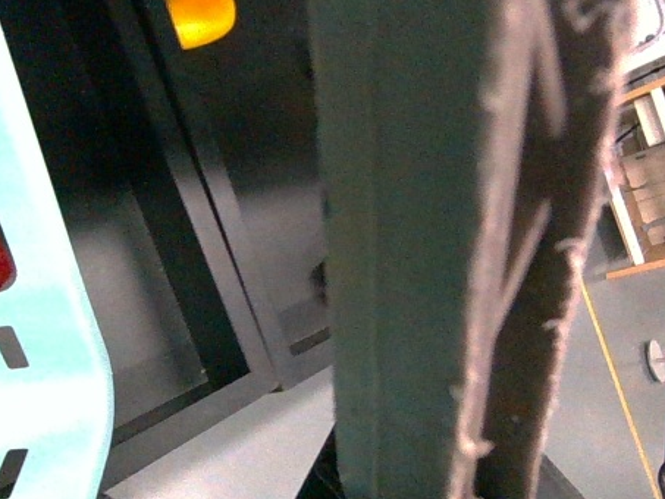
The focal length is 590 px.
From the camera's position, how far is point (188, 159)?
475 mm

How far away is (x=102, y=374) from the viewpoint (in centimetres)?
23.5

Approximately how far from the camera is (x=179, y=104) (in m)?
0.463

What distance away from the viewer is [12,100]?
0.189 meters

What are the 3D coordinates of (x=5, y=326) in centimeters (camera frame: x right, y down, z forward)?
(-13.0, 3.1, 23.4)

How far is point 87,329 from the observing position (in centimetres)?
22.6

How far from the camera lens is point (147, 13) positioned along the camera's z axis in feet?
1.479

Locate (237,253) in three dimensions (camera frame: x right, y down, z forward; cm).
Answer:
(-7.8, 0.3, 48.7)

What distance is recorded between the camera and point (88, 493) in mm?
216

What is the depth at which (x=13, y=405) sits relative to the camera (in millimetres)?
241

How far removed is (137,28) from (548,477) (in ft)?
1.520

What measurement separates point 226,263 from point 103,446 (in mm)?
262

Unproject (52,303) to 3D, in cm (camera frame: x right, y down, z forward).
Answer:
(-10.4, 2.0, 22.0)

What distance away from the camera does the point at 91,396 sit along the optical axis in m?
0.236
